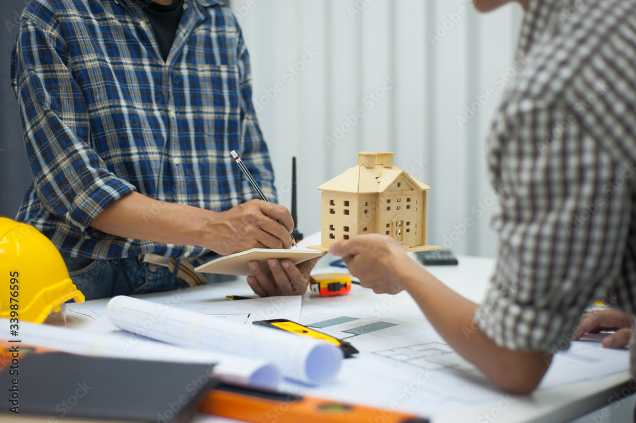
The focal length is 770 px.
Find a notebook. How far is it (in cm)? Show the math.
Location: (258, 256)
Edge pixels: (194, 270), (322, 252)
Span in pixels = sqrt((322 - 194)**2 + (270 - 252)**2) = 129 px
Actual span ~ 21.1 cm
Distance = focal length * actual span / span in pixels = 770 * 21.1 / 129 = 125.9 cm
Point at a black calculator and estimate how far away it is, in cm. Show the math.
Location: (437, 257)
Edge pixels: (415, 256), (456, 259)
Span in pixels = sqrt((456 - 415)**2 + (259 - 256)**2) = 41 px
Actual span ~ 8.8 cm
Distance = focal length * actual span / span in pixels = 770 * 8.8 / 41 = 165.3 cm
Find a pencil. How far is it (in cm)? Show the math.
Location: (255, 186)
Edge pixels: (232, 150), (297, 247)
Span in pixels = sqrt((297 - 232)**2 + (247 - 150)**2) = 117 px
Actual span ~ 20.7 cm
Distance = focal length * actual span / span in pixels = 770 * 20.7 / 117 = 136.2 cm
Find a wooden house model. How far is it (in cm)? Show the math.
Location: (374, 204)
Edge pixels: (322, 198), (425, 209)
Span in pixels = sqrt((425 - 322)**2 + (209 - 198)**2) = 104 px
Actual span ~ 15.8 cm
Distance = focal length * actual span / span in pixels = 770 * 15.8 / 104 = 117.0 cm
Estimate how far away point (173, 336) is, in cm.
99.8
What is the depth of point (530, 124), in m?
0.82
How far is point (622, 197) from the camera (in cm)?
80.7
